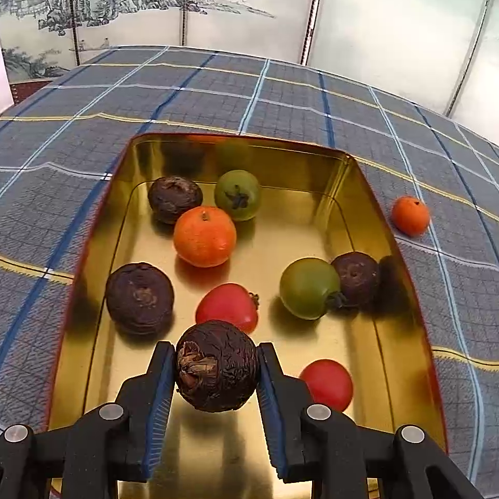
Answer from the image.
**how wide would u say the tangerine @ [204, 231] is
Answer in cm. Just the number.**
3.9

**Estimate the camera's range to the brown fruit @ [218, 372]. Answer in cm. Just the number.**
10.3

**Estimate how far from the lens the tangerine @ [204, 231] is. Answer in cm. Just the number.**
19.1

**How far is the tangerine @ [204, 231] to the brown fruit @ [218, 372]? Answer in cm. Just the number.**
10.5

